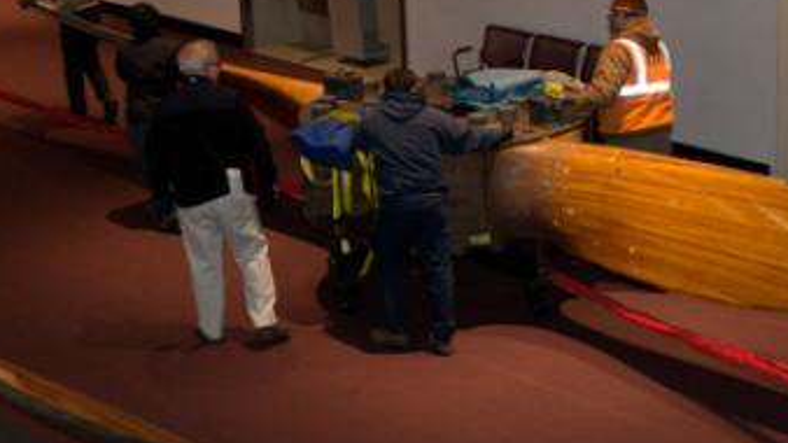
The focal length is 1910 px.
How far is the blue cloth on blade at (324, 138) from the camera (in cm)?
1068.0
